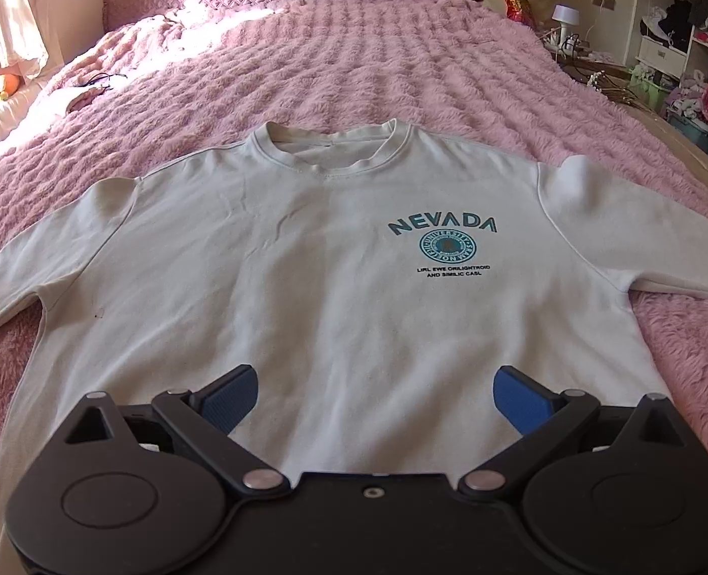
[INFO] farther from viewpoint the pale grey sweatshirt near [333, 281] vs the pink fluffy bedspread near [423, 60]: pink fluffy bedspread
